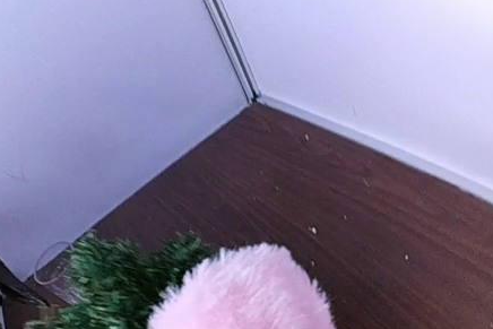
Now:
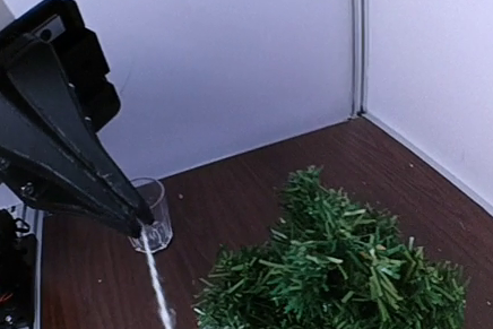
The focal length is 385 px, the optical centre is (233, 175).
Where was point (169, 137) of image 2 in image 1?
[80, 191]
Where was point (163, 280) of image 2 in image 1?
hidden
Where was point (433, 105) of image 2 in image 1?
[308, 70]
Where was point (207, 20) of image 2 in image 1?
[68, 76]
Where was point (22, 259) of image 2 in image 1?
out of view
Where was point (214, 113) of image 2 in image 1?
[111, 154]
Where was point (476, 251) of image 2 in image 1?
[385, 205]
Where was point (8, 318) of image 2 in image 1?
out of view
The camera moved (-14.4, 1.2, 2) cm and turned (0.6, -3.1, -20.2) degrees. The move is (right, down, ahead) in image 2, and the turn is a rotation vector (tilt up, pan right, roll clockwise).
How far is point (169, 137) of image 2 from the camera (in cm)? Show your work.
Match in image 1: (80, 191)
Lens distortion: too large to triangulate
Depth by eye ≈ 74.9 cm
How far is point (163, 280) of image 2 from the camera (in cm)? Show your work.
Match in image 1: hidden, so can't triangulate
Depth by eye ≈ 52.1 cm
